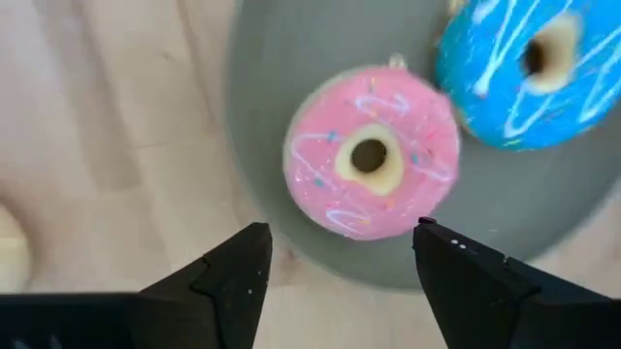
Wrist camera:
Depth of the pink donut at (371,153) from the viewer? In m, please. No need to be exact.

0.14 meters

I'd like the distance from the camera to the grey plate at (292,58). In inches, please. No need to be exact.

6 inches

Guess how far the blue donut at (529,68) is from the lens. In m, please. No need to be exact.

0.13 meters

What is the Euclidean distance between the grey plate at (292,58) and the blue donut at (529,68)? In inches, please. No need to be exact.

4 inches

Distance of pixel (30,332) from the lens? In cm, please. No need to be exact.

3 centimeters

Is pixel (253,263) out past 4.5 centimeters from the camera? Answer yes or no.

yes

